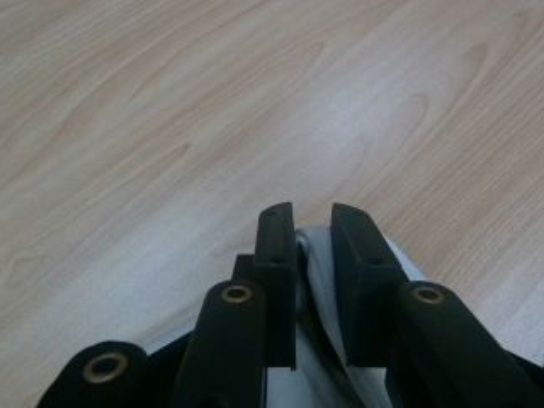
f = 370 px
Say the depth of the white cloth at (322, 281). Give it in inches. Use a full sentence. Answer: From where the picture was taken, the white cloth at (322, 281) is about 3.7 inches away.
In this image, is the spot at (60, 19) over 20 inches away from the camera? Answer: no
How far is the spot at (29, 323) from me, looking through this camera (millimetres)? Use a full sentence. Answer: Looking through the camera, the spot at (29, 323) is about 173 millimetres away.
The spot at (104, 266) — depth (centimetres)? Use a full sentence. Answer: The estimated depth of the spot at (104, 266) from the camera is 18.0 centimetres.
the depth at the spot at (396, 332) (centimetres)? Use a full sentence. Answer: The spot at (396, 332) has a depth from the camera of 6.9 centimetres.
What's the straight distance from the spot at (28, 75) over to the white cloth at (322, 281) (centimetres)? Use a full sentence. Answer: The distance separating the spot at (28, 75) and the white cloth at (322, 281) is roughly 22.7 centimetres.
